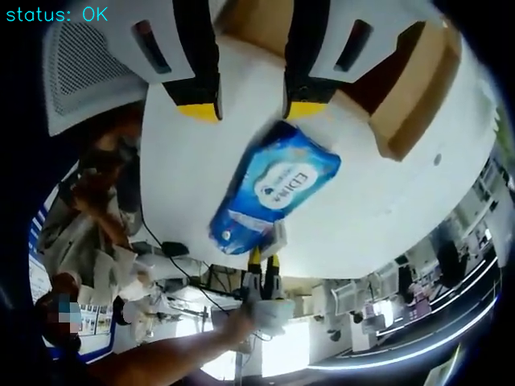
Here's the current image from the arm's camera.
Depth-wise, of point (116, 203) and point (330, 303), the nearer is point (116, 203).
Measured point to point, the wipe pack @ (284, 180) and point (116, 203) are 0.709 m apart.
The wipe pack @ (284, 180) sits 0.251 m from the camera.
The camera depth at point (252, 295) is 0.303 m.
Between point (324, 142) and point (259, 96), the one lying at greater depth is point (324, 142).
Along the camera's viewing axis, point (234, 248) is 0.358 m out.
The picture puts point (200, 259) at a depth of 0.547 m.
